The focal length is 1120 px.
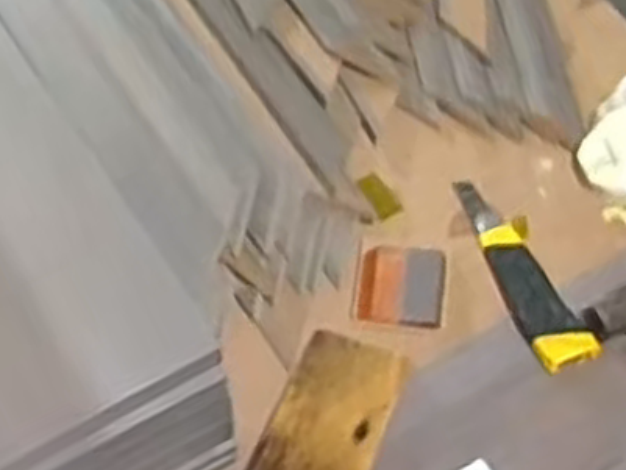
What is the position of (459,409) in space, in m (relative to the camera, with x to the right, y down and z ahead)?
(0.101, 0.120, 0.760)

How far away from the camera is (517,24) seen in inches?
36.97

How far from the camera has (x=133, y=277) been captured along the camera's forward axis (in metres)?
0.678

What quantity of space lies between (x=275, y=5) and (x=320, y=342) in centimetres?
30.3

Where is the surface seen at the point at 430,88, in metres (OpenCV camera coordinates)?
(0.096, -0.119, 0.917)

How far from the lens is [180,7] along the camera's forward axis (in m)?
0.916

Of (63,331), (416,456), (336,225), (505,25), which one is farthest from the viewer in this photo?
(505,25)

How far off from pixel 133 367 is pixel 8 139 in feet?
0.592

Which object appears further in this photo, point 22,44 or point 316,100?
point 316,100

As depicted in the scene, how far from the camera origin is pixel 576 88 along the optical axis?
96.5 centimetres

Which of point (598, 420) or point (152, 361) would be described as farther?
point (598, 420)

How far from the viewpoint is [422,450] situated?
737 mm

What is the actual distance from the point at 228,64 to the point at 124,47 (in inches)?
3.44

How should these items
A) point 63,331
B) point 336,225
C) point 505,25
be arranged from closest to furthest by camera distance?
point 63,331, point 336,225, point 505,25

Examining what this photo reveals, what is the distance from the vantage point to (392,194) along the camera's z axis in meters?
0.876

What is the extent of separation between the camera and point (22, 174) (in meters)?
0.720

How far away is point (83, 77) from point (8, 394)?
238 mm

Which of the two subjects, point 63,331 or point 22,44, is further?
point 22,44

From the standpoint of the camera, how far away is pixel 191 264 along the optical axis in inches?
26.99

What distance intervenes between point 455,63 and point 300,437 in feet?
1.169

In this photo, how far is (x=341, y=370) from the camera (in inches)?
30.14

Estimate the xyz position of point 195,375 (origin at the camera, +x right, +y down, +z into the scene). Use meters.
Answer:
(-0.070, 0.085, 0.674)

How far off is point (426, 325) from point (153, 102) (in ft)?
0.821
